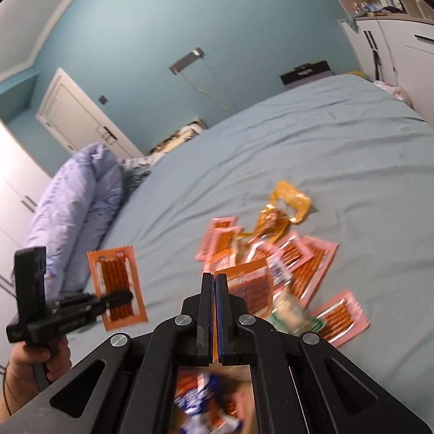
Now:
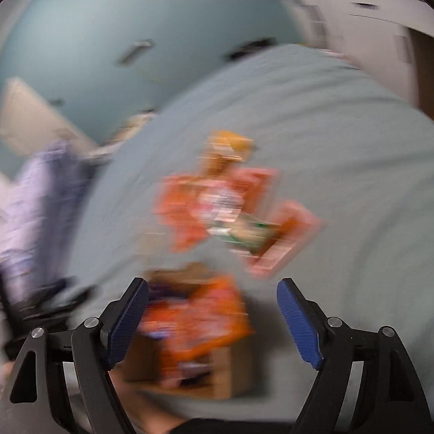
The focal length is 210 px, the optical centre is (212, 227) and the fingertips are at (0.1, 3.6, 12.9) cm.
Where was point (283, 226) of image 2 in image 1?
[327, 318]
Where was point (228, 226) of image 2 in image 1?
[270, 302]
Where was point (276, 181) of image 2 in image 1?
[329, 259]
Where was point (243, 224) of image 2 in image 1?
[287, 305]
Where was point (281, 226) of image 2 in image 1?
[325, 317]
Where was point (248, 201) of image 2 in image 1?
[295, 277]
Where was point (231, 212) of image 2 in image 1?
[276, 287]
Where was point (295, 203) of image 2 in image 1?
[345, 292]
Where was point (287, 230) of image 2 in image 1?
[329, 323]
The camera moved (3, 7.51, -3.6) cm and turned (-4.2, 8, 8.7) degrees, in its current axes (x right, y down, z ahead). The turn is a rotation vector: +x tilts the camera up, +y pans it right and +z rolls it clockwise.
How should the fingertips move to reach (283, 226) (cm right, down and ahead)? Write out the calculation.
In image 1: (327, 318)
Lens distortion: too large to triangulate
Depth ≈ 26.7 cm
Right of the camera ≈ 9.5 cm
Down from the camera ≈ -0.1 cm
Offset = (right, down, depth) - fingertips = (9.5, -0.1, 26.7) - (0.1, 3.6, 12.9) = (9.4, -3.7, 13.8) cm
Is that point where the fingertips would close? no
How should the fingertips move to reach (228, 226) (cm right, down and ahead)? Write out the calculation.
In image 1: (270, 302)
Lens distortion: too large to triangulate
Depth ≈ 32.2 cm
Right of the camera = (x - centre x) · depth / focal length = (228 - 212) · 32.2 / 210 = 2.5 cm
Down from the camera = (y - centre y) · depth / focal length = (226 - 227) · 32.2 / 210 = -0.2 cm
Offset = (right, down, depth) - fingertips = (2.5, -0.2, 32.2) - (0.1, 3.6, 12.9) = (2.4, -3.8, 19.3) cm
Is that point where the fingertips would close? no
